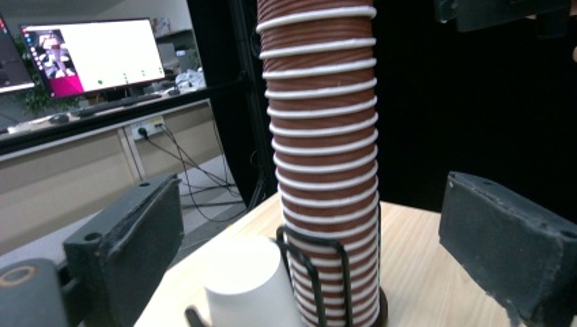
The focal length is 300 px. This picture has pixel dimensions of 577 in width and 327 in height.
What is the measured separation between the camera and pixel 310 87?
20.1cm

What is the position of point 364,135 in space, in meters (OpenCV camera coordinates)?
(0.056, -0.021, 0.220)

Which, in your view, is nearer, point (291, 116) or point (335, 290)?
point (291, 116)

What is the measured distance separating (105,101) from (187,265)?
168.7 cm

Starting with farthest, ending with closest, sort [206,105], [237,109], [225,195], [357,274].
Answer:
[225,195], [206,105], [237,109], [357,274]

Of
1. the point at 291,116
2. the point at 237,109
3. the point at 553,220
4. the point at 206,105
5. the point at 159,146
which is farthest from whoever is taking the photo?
the point at 206,105

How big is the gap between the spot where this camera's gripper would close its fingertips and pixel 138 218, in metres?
0.063

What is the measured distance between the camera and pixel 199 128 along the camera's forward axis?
172.8cm

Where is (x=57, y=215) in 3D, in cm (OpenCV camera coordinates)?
(-99.6, 22.4, 126.5)

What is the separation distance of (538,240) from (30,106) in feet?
14.979

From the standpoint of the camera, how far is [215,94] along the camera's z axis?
1.235m

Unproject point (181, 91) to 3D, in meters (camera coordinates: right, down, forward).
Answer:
(-0.613, -0.414, 1.694)

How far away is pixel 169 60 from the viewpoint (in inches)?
199.97

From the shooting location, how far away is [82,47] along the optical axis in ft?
5.044

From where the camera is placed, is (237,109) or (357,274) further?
(237,109)

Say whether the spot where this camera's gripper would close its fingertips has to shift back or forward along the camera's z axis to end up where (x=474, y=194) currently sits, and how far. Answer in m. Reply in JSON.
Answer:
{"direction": "back", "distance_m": 0.032}

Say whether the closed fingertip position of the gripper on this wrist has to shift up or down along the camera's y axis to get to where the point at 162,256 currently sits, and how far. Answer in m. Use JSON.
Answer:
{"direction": "down", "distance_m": 0.019}

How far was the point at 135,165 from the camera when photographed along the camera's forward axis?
1.477 metres

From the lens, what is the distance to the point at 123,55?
167.7 cm

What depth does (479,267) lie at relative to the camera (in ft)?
0.262

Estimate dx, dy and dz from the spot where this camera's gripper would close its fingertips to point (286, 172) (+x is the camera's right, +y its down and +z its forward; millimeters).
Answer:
(-11, -1, 126)

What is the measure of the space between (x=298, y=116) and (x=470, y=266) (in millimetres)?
148

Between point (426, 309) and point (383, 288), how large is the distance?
50mm

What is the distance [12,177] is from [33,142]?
52.5cm

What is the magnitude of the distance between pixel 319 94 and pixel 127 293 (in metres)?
0.164

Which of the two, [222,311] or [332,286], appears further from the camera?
[332,286]

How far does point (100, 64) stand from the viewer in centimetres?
160.4
